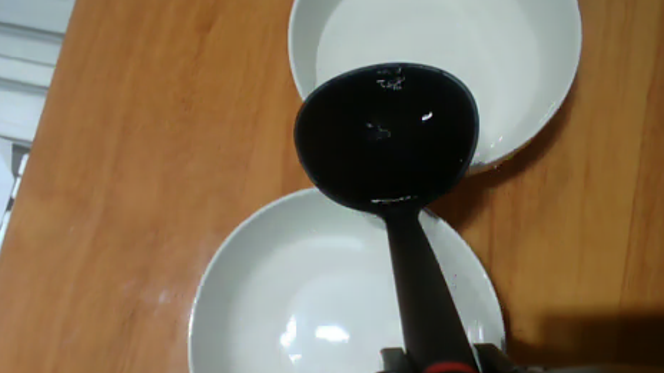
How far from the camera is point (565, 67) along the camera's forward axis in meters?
0.392

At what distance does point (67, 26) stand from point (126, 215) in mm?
159

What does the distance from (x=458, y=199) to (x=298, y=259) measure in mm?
122

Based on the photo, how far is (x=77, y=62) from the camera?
1.642ft

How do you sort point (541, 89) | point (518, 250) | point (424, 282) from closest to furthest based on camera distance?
point (424, 282) < point (541, 89) < point (518, 250)

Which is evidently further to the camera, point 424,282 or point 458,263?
point 458,263

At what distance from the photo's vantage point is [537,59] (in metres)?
0.443

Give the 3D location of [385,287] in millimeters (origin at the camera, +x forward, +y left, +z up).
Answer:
(437, -36, -69)

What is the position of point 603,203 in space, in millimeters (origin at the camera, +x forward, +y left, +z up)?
(452, -188, -12)

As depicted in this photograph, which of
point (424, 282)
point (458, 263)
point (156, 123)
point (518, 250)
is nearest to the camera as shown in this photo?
point (424, 282)

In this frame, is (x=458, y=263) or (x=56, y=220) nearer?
(x=458, y=263)

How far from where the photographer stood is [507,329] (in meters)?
0.437

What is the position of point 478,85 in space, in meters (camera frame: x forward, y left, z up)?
(0.458, -0.103, 0.071)

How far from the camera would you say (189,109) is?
486 mm

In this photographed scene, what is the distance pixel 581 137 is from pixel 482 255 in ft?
0.360

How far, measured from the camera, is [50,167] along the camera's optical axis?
1.584ft

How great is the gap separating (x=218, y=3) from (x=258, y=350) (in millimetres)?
265

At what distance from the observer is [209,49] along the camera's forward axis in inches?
19.53

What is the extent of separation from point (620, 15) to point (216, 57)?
29.8 centimetres

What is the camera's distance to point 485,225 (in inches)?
17.85

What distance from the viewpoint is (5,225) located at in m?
0.475

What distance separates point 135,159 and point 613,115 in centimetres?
34.7

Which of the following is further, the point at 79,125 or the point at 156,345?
the point at 79,125
